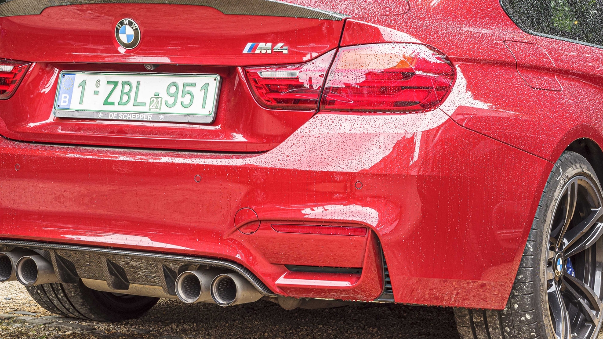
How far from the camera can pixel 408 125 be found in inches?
115

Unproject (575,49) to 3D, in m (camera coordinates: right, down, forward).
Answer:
(0.94, -0.41, 3.68)

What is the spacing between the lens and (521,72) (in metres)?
3.30

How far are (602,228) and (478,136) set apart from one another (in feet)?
2.87

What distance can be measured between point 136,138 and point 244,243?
0.45 metres

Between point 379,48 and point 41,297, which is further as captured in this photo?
point 41,297

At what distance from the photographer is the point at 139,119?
313 cm

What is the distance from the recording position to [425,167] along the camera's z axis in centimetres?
293

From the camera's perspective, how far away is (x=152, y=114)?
311cm

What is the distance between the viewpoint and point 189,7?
309 cm

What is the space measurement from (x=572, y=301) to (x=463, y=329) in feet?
1.63

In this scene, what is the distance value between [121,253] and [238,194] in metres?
0.40

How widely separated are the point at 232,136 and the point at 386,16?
1.87 ft

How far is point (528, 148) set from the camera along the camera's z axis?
3203mm

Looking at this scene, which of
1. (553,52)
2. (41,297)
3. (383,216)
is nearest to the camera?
(383,216)

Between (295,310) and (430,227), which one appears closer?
(430,227)

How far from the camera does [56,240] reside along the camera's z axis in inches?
126

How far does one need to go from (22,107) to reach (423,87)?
1230mm

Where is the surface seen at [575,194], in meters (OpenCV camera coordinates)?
(0.89, 0.08, 3.51)

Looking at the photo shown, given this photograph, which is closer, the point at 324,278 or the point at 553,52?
the point at 324,278

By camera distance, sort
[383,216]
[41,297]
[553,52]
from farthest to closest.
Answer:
[41,297], [553,52], [383,216]

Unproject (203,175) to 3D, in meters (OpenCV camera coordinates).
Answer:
(-0.27, 0.02, 2.99)

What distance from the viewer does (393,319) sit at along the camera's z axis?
4.54 m
